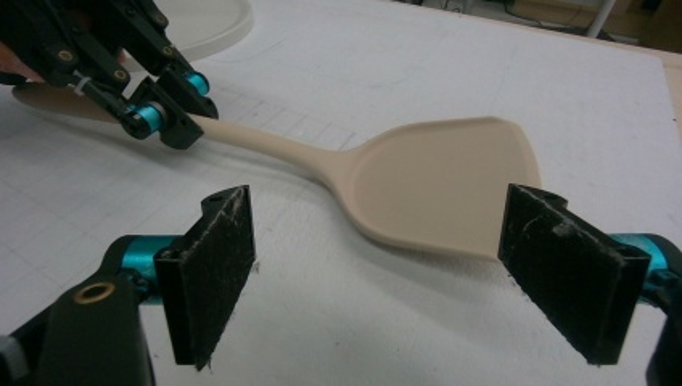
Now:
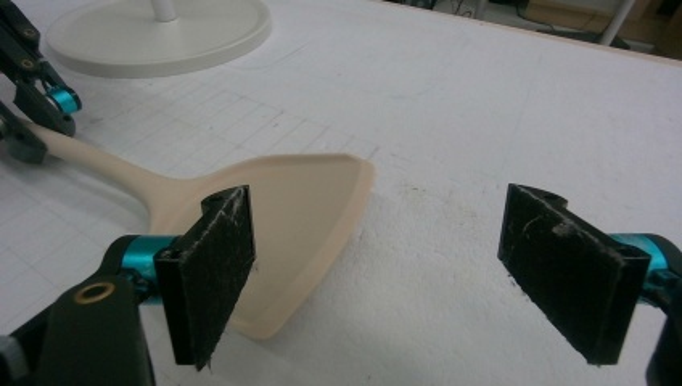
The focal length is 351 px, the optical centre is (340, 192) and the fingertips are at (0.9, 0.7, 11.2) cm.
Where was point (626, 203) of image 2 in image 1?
[590, 180]
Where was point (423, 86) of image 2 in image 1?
[401, 75]
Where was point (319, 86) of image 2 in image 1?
[298, 77]
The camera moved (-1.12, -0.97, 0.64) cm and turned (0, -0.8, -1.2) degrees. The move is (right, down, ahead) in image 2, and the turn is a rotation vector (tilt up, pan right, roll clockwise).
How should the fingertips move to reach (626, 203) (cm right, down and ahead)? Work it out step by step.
In image 1: (590, 180)
Lens distortion: small
With the camera's turn undone = (590, 180) rotated by (0, 0.8, 1.2) degrees = (598, 185)
Disparity in x = 598 - 626 = -28 px
Pixels from centre = 598 - 340 = 258 px
Depth = (focal length * move right - pixels from centre * move ahead) / disparity = (351 * (-1.12) - 258 * 0.64) / (-28) = (-393.12 - 165.12) / (-28) = -558.24 / (-28) = 19.9 cm
Right of the camera ≈ 16.4 cm
Down from the camera ≈ 0.6 cm
From the fingertips = (right, down, depth) - fingertips = (16.4, 0.6, 19.9) - (0.9, 0.7, 11.2) = (15.5, -0.1, 8.7) cm
Between the fingers? no
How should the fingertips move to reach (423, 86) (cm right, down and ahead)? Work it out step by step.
In image 1: (401, 75)
Lens distortion: small, but the shift is too small to rely on once the turn is undone
Depth by eye ≈ 28.8 cm
Right of the camera = (x - centre x) * depth / focal length = (423 - 340) * 28.8 / 351 = 6.8 cm
Down from the camera = (y - centre y) * depth / focal length = (86 - 192) * 28.8 / 351 = -8.7 cm
From the fingertips = (right, down, depth) - fingertips = (6.8, -8.7, 28.8) - (0.9, 0.7, 11.2) = (5.9, -9.4, 17.6) cm
Between the fingers? no
